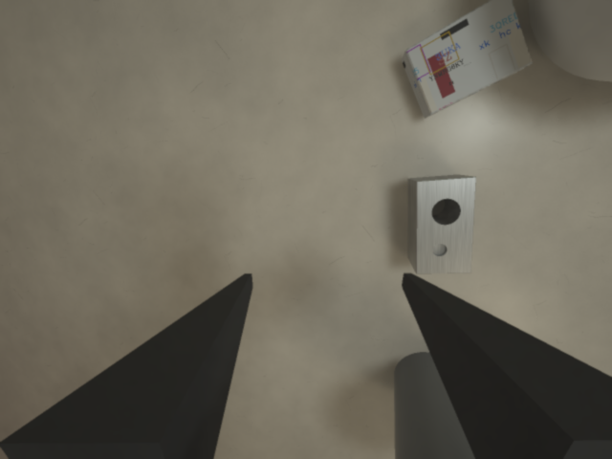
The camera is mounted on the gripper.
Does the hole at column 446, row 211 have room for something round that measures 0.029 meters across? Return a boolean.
false
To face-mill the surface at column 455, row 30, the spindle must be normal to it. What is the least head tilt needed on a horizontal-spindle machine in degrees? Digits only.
90
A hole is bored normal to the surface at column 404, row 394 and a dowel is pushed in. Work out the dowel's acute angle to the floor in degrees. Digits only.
7
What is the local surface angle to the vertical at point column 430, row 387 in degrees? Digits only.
7
